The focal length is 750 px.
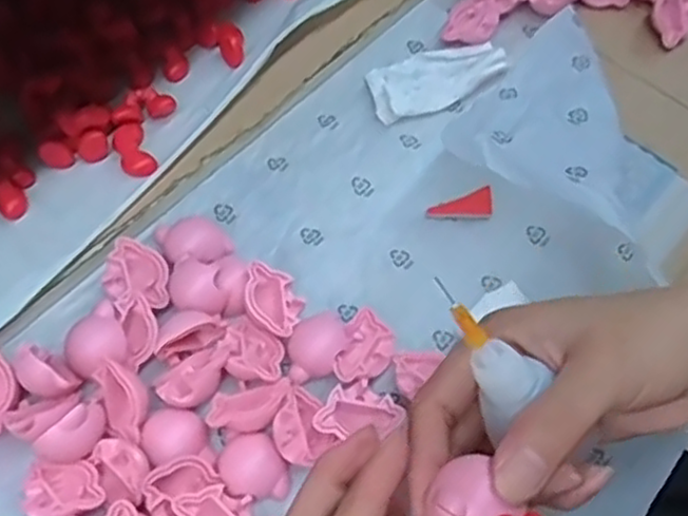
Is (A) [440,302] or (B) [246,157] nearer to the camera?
(A) [440,302]

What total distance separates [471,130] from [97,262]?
0.186 meters

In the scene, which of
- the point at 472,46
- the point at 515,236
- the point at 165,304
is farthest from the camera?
the point at 472,46

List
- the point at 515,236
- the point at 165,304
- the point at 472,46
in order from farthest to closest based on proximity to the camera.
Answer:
the point at 472,46
the point at 515,236
the point at 165,304

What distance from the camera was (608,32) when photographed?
0.447m

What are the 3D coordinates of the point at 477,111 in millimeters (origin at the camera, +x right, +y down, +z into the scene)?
(65, -72, 365)

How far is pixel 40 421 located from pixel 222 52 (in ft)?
0.683

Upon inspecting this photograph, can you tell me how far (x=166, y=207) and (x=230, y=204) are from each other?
3.1 cm

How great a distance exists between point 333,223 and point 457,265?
6.5 cm

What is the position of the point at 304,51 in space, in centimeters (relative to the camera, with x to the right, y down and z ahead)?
(-2.1, -11.0, 40.1)

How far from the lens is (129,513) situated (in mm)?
287

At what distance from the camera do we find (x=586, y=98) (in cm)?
36.4

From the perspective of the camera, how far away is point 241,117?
38.7cm

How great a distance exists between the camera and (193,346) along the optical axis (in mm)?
339

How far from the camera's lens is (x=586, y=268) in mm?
371

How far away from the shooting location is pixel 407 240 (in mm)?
370

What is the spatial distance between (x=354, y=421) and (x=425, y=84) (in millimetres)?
191

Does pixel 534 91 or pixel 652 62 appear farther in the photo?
pixel 652 62

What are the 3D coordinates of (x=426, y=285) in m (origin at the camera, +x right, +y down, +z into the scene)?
(0.040, 0.013, 0.361)

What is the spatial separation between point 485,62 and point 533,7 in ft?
0.177

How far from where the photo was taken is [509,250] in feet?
1.235

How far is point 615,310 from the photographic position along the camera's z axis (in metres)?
0.244
